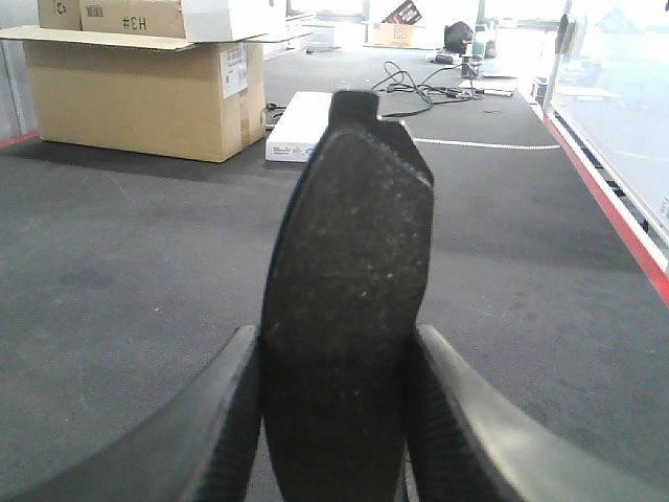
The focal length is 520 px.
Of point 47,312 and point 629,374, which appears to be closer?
point 629,374

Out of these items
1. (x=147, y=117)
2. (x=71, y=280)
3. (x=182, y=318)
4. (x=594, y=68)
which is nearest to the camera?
(x=182, y=318)

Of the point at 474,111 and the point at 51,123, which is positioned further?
the point at 474,111

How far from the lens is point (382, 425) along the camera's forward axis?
0.12m

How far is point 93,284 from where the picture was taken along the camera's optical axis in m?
0.66

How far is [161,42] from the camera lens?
97.3 centimetres

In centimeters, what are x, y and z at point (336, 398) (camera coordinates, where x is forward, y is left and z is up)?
(11.7, -0.1, -3.7)

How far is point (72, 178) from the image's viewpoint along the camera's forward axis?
100.8cm

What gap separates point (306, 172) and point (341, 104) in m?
0.02

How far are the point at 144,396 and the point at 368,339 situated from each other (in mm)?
435

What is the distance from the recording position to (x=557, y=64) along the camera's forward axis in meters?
1.70

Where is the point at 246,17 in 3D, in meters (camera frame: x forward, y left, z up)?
(1.006, 0.168, 0.418)

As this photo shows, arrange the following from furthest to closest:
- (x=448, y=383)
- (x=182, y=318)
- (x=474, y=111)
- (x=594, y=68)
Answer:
(x=474, y=111) > (x=594, y=68) > (x=182, y=318) > (x=448, y=383)

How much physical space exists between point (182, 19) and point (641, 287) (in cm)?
92.7

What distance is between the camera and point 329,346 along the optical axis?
11.4cm

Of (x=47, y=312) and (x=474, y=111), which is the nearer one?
(x=47, y=312)

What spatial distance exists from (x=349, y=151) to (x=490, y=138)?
1.35 meters

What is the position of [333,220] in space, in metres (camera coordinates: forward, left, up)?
(0.107, 0.000, 0.003)

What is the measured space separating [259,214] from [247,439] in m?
0.78

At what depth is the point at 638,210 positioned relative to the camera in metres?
0.90

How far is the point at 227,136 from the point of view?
1111 mm

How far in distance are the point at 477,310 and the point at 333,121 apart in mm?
569

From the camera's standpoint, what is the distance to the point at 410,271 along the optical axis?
111 mm
